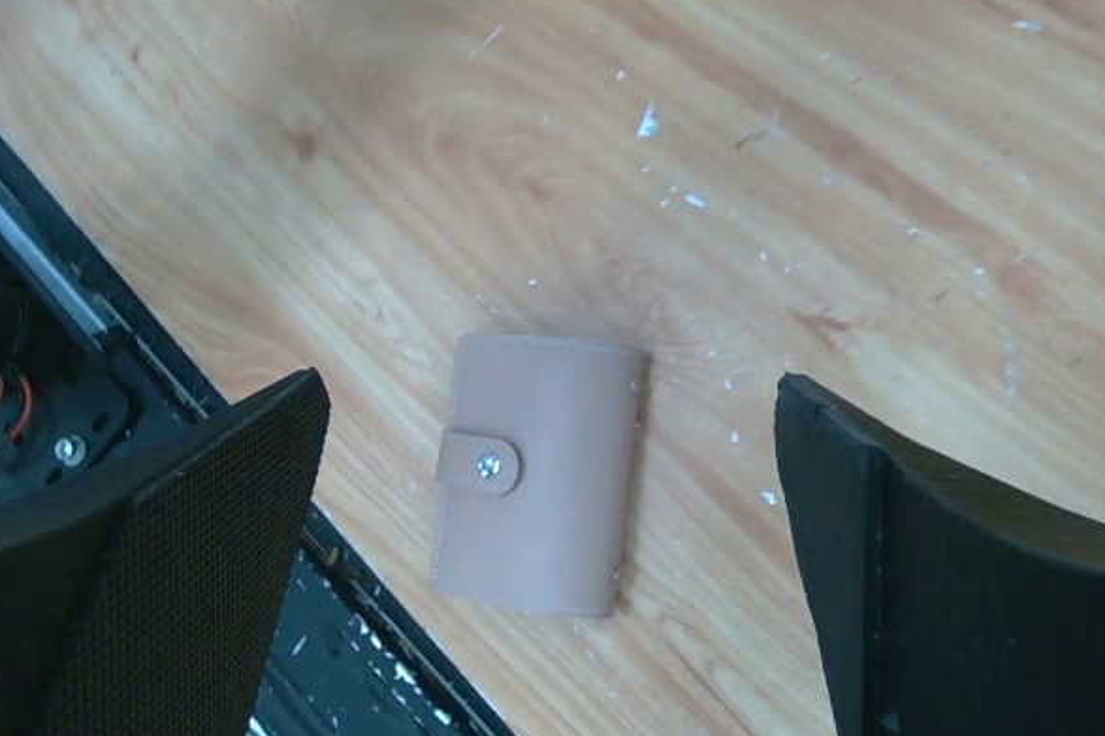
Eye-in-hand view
- the card holder depth (from camera): 32 cm.
- the card holder span across: 8 cm.
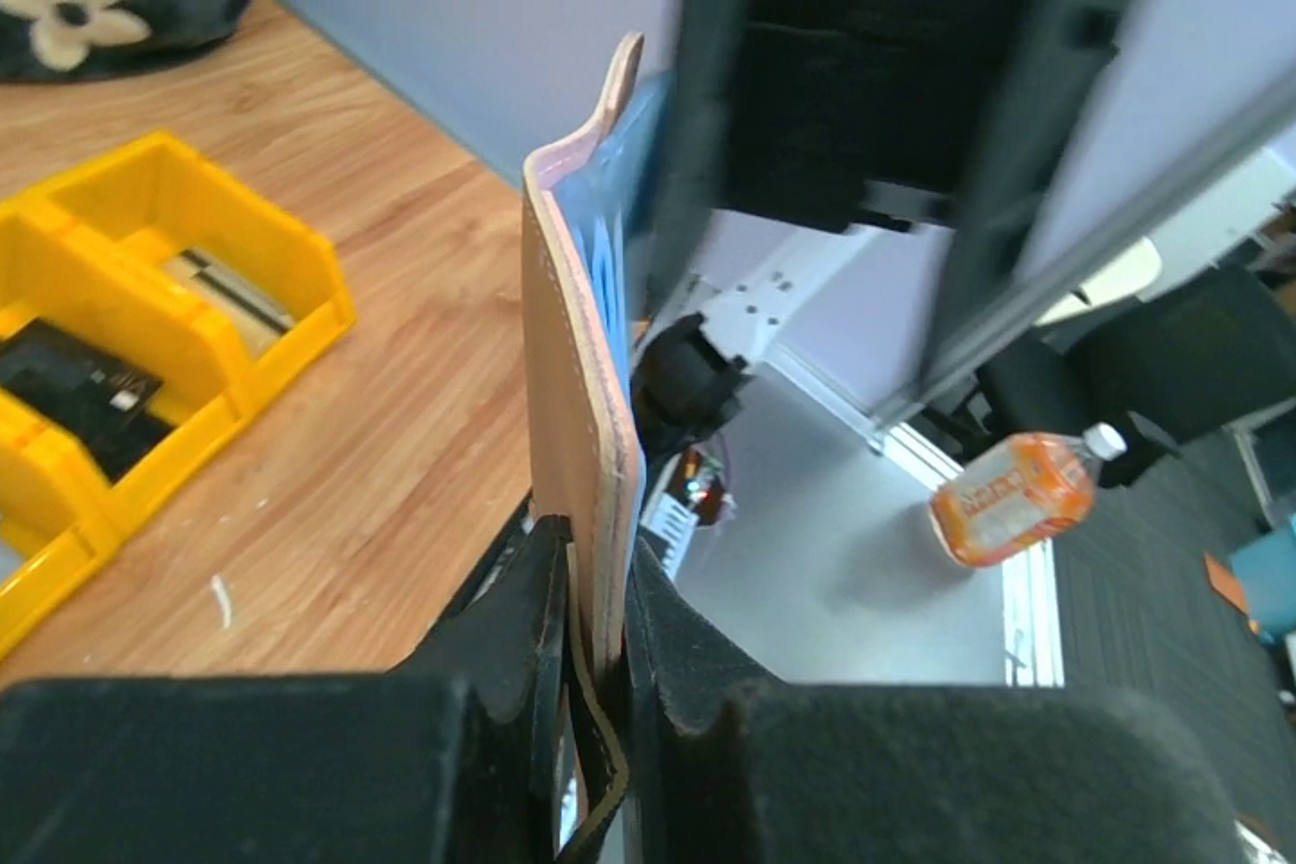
- the orange bottle depth (from camera): 79 cm.
- the orange bottle span across: 11 cm.
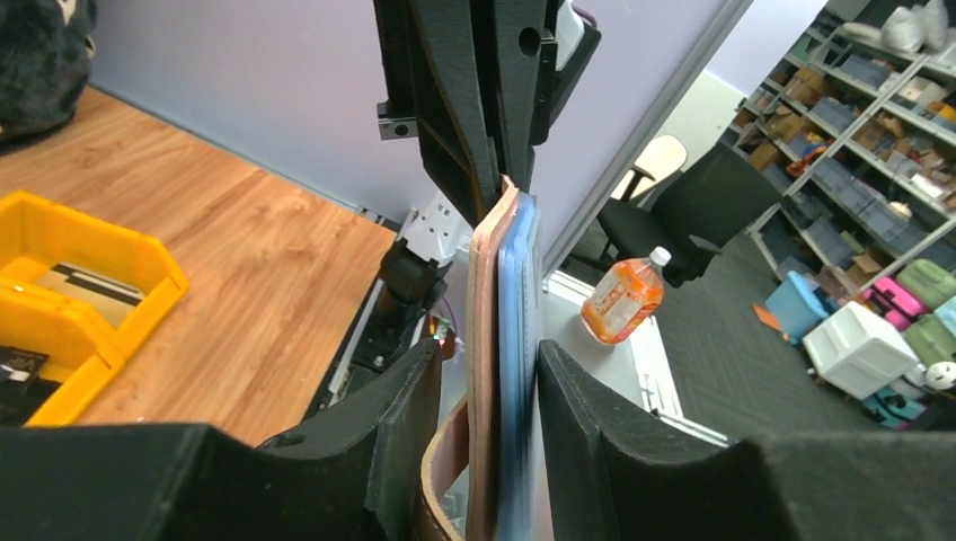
- the orange bottle depth (from camera): 86 cm.
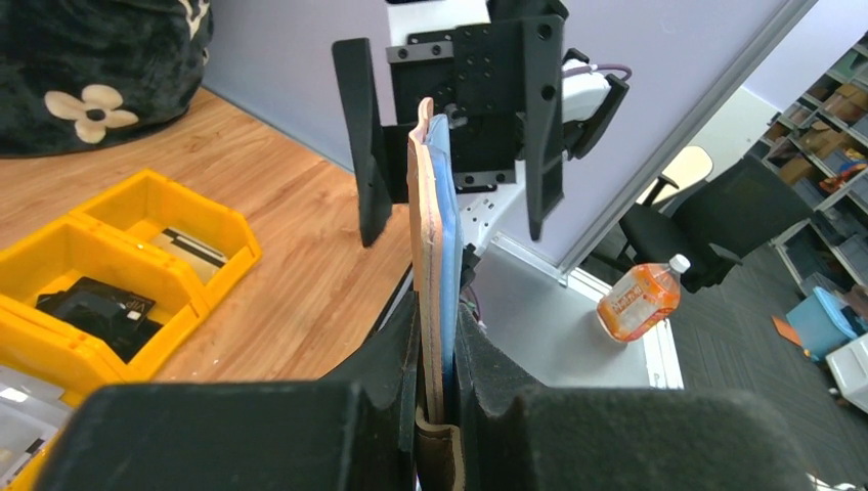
- the orange bottle depth (from camera): 82 cm.
